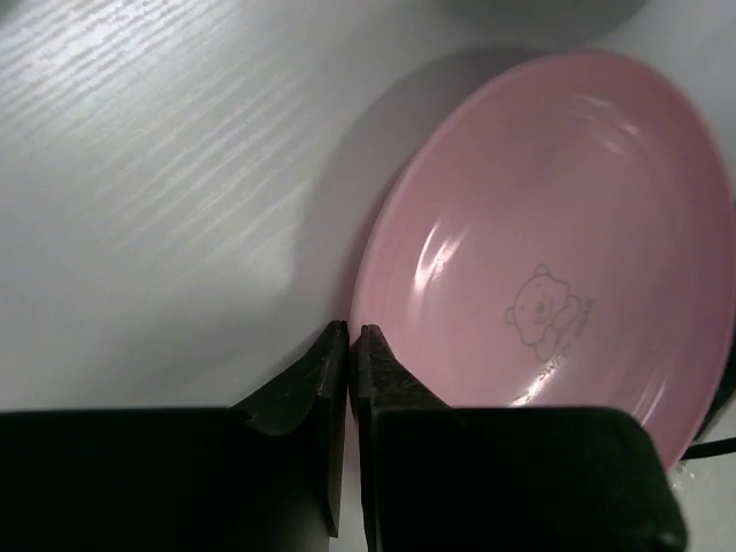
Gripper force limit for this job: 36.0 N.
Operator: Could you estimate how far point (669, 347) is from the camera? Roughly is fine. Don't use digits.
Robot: nine inches
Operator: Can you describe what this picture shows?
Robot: A black gripper is closed around or near the edge of a pink plate that has a small cartoon bear printed on it.
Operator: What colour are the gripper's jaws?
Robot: Black
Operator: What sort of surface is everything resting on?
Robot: A pale, whitish surface with a faint grain
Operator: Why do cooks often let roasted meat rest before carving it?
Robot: Resting helps the meat hold on to its juices, so less runs out when it is cut.
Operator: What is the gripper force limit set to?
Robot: The gripper force limit is set to 36.0 N.
